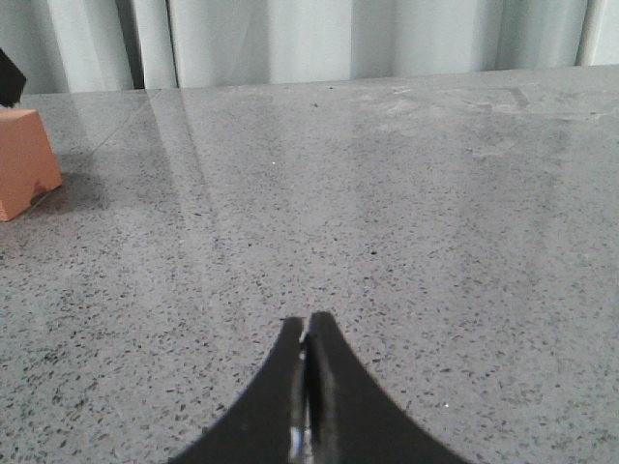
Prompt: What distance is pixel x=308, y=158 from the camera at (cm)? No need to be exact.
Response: around 40 centimeters

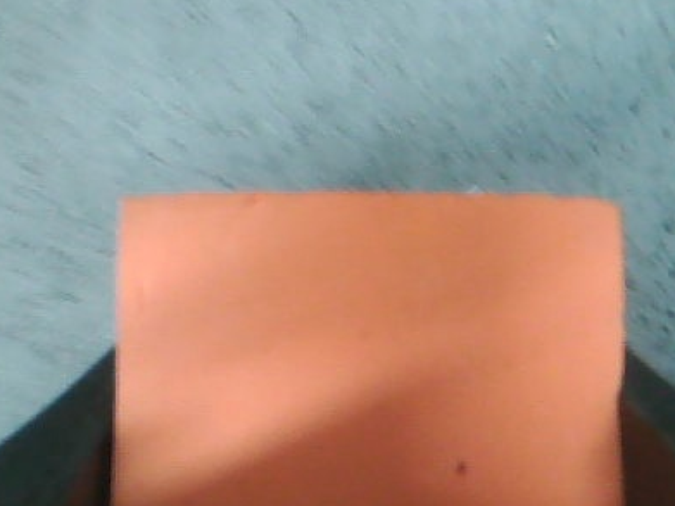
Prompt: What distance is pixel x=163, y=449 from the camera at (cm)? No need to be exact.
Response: around 9 centimeters

